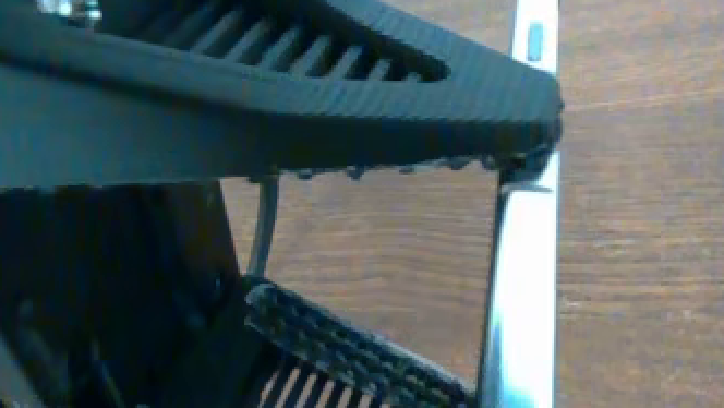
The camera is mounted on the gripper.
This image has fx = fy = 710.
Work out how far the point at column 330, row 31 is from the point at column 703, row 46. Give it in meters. Approximately 0.285 meters
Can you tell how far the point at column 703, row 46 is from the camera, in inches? Approximately 13.1 inches
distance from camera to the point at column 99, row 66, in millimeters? Approximately 82 millimeters
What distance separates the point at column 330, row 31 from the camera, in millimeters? Approximately 105 millimeters
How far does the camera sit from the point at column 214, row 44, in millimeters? Approximately 99 millimeters
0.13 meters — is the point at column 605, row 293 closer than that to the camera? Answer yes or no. No
